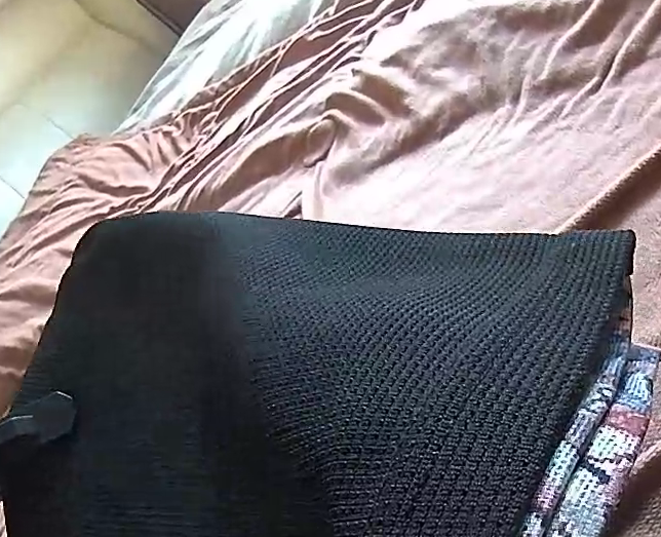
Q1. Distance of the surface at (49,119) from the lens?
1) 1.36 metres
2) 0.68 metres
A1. 1)

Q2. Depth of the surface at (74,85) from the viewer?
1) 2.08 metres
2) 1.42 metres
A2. 2)

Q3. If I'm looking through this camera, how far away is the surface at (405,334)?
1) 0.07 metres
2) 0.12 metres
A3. 2)

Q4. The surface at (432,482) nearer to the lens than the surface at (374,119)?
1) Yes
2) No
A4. 1)

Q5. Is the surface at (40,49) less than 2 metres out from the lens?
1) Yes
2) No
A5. 1)

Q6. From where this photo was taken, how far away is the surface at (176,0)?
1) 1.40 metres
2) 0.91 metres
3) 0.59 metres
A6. 1)

